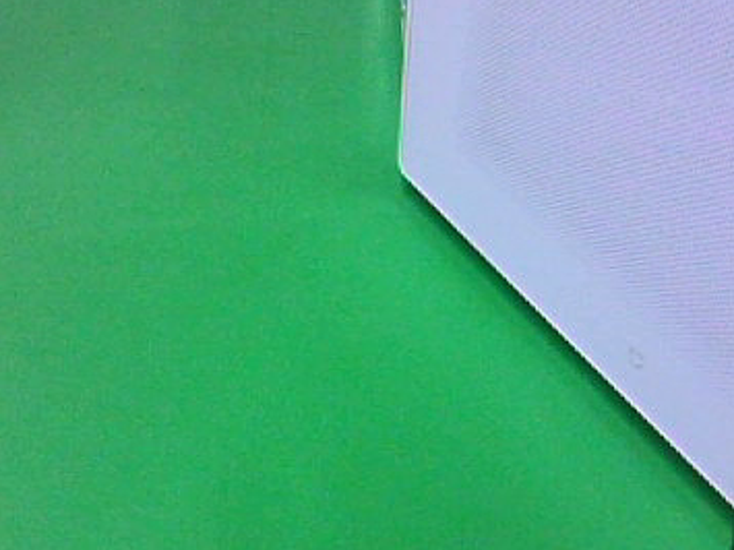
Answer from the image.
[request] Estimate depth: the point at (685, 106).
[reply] 13.6 in, roughly.
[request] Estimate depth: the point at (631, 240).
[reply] 15.5 in, roughly.
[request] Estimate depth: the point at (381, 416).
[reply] 17.1 in, roughly.
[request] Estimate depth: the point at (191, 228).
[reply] 20.4 in, roughly.
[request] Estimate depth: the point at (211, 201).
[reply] 20.9 in, roughly.
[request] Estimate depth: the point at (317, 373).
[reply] 17.7 in, roughly.
